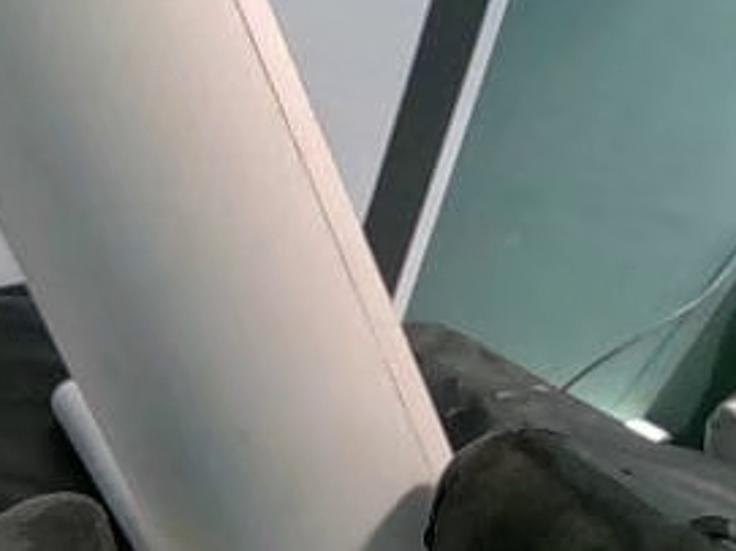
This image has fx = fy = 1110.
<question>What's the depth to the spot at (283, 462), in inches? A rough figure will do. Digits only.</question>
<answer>4</answer>
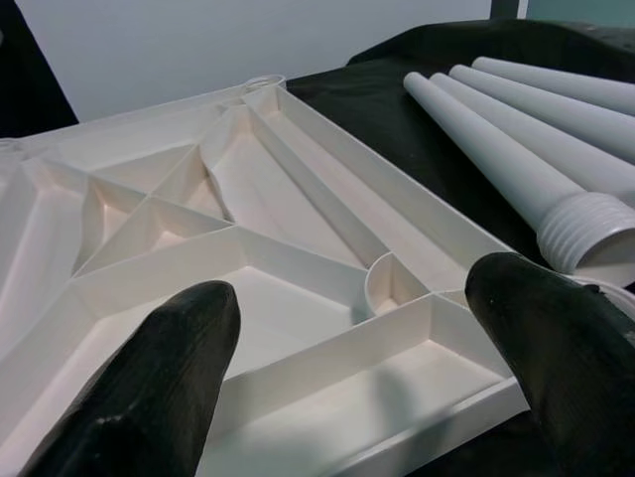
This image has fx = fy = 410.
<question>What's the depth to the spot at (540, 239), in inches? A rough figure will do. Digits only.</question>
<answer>9</answer>
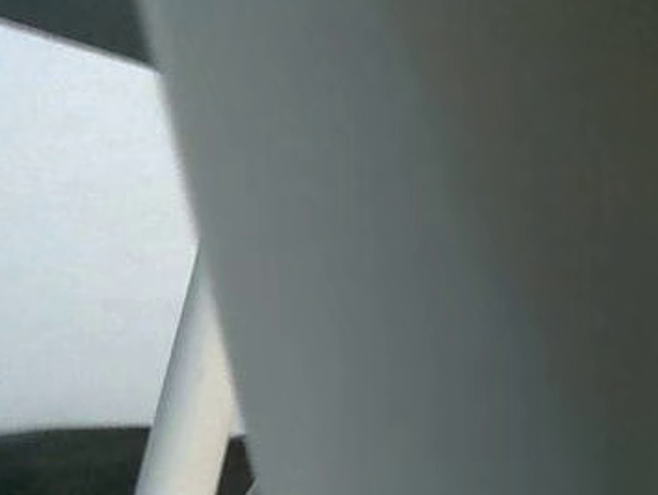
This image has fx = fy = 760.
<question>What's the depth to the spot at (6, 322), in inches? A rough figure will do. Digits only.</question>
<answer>25</answer>
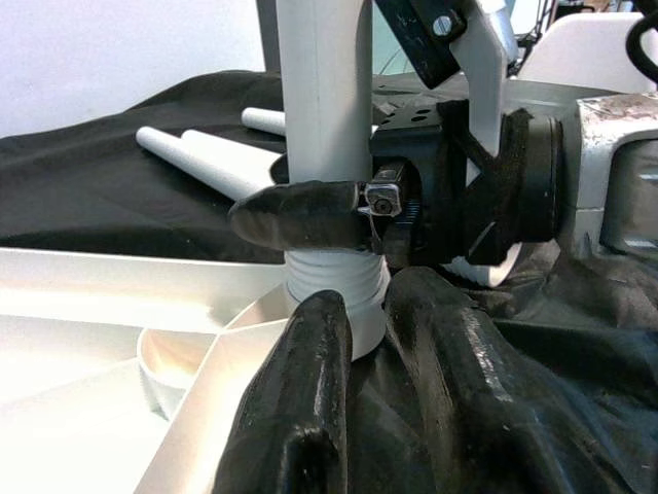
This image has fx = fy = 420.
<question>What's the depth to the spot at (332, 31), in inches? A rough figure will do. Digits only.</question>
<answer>6</answer>
